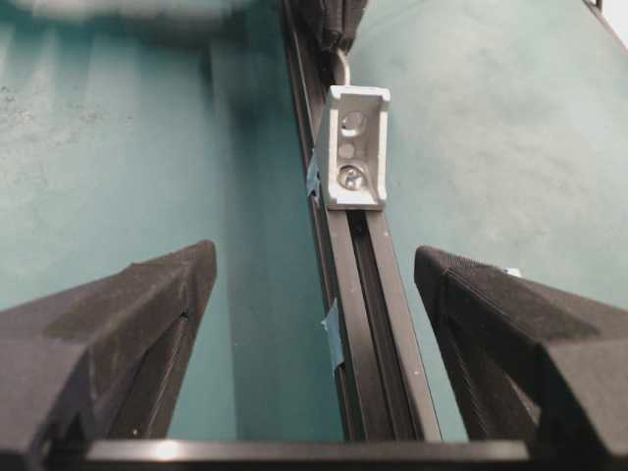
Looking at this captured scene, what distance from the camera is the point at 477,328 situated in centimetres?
11.9

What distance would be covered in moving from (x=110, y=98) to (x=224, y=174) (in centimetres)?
6.4

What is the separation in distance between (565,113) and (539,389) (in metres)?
0.259

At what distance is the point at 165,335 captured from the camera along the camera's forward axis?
0.134m

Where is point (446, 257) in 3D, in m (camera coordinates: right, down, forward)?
(0.033, 0.006, 0.145)

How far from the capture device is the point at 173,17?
1.029 ft

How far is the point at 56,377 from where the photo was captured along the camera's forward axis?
88 millimetres

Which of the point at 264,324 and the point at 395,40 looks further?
the point at 395,40

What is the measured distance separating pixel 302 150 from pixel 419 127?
0.264ft

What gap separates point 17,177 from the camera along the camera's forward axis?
229 mm

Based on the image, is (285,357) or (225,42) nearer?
(285,357)

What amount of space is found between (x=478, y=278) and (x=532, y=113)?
0.214 meters

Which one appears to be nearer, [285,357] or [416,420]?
[416,420]

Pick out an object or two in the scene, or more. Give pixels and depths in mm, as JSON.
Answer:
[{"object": "black rail", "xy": [378, 294], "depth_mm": 180}, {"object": "bracket", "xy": [351, 147], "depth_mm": 206}]

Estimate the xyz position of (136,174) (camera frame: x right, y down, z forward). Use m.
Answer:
(-0.064, -0.022, 0.240)

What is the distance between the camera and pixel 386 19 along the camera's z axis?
349 millimetres

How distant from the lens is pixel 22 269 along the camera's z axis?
204mm

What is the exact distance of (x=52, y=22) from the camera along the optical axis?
0.294 m
